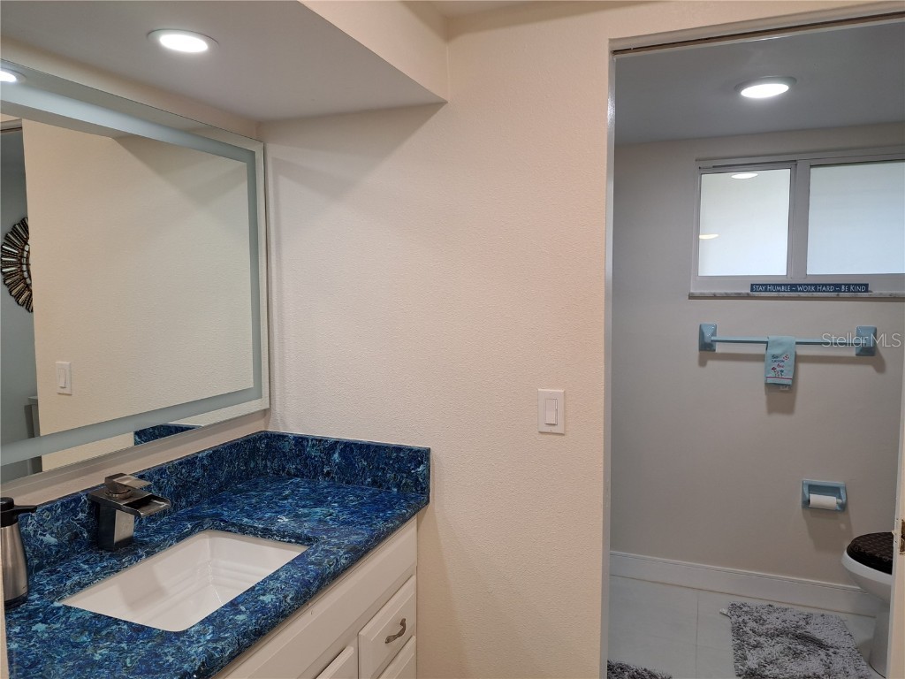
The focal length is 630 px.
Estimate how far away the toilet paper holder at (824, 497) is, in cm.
276.8
